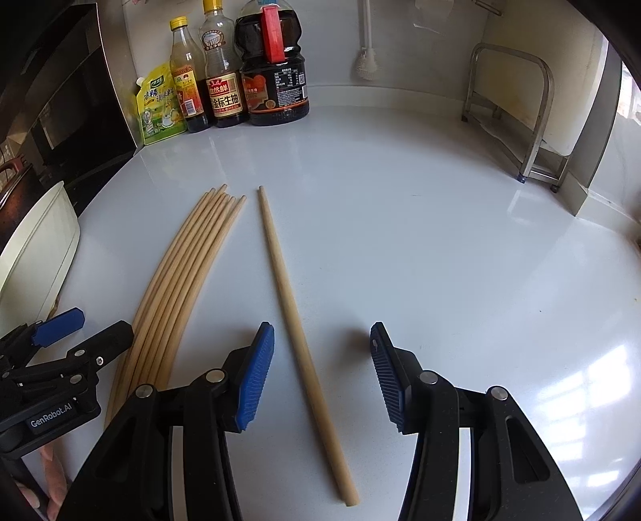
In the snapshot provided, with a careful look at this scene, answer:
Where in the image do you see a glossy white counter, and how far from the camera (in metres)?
(400, 224), 0.176 metres

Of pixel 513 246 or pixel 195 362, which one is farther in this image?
pixel 513 246

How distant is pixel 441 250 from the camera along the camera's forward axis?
0.160 metres

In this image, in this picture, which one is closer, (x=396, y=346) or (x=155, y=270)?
(x=396, y=346)

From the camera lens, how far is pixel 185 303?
14.1 centimetres

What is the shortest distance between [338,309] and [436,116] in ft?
1.355

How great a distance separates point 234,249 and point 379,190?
0.130m

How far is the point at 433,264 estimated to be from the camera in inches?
6.01

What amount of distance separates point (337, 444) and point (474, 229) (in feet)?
0.590

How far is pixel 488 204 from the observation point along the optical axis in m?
0.190

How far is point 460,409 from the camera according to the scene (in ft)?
0.214

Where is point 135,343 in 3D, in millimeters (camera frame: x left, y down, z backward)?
(121, 45, -122)

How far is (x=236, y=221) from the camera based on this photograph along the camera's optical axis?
190mm

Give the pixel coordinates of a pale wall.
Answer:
(420, 60)

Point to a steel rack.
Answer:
(517, 120)

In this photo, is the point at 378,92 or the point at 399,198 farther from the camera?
the point at 378,92

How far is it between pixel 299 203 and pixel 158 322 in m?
0.141

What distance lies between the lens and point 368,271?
15.3 cm

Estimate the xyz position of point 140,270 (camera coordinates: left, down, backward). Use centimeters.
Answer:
(15.3, -0.2, -16.7)

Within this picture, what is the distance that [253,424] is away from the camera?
0.102 meters
